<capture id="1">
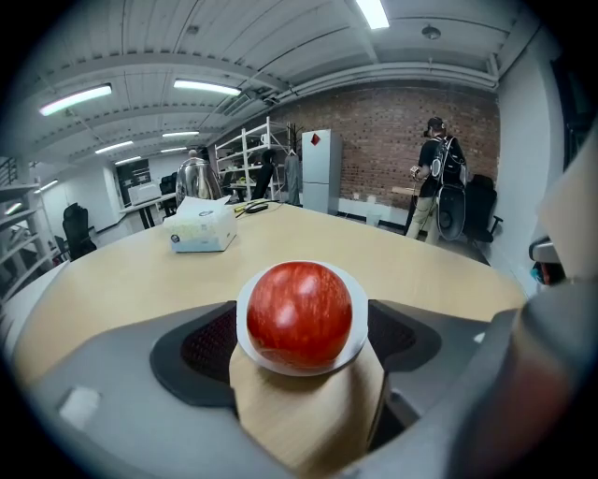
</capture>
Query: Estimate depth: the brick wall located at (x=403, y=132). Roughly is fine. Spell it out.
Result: one hundred sixty-one centimetres
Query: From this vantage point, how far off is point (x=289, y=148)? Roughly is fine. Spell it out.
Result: two hundred ninety-one centimetres
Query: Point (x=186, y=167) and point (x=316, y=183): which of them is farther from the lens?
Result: point (x=316, y=183)
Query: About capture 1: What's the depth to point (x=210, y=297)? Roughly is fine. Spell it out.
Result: sixteen centimetres
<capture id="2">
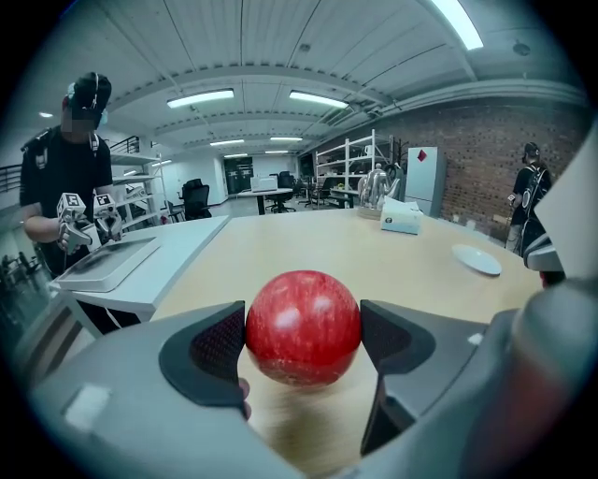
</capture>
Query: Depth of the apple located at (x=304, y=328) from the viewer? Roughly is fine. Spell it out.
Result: six centimetres
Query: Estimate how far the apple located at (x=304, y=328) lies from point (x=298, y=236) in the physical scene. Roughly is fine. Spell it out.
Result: thirty-six centimetres
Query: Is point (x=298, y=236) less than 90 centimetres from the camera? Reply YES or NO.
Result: YES
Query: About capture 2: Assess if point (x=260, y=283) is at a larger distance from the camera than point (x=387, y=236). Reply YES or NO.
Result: NO
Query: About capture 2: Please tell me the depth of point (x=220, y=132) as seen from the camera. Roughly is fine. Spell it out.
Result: three hundred sixty-six centimetres
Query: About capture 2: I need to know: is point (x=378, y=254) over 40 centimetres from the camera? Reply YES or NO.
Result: NO
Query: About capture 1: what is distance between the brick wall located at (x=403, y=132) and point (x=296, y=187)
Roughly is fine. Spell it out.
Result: two hundred six centimetres
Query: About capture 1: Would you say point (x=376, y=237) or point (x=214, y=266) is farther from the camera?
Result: point (x=376, y=237)
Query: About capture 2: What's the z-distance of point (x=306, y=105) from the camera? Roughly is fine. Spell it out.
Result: two hundred eighty-one centimetres
